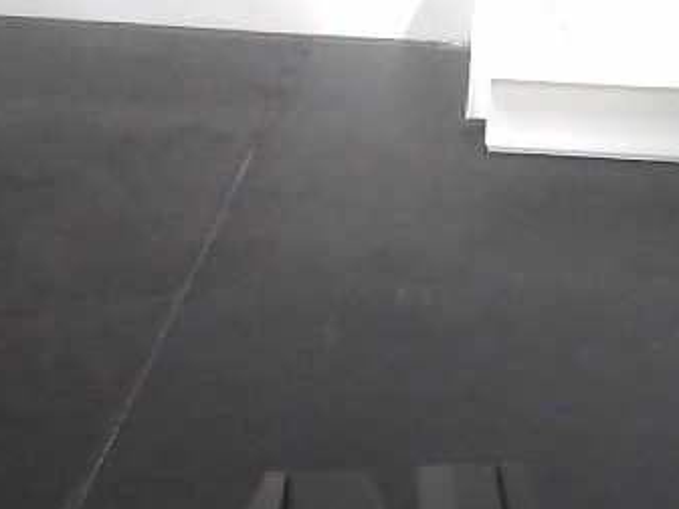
The z-distance from the camera to the spot at x=255, y=215 is 0.51 meters.
The spot at x=492, y=425 is at a depth of 0.37 meters.
The distance between the lens and the spot at x=391, y=453 is 0.35 meters.
The distance from the camera to the spot at x=106, y=360 comes out to 0.40 meters.
Of the spot at x=257, y=469 and the spot at x=77, y=237, the more remote from the camera is the spot at x=77, y=237.
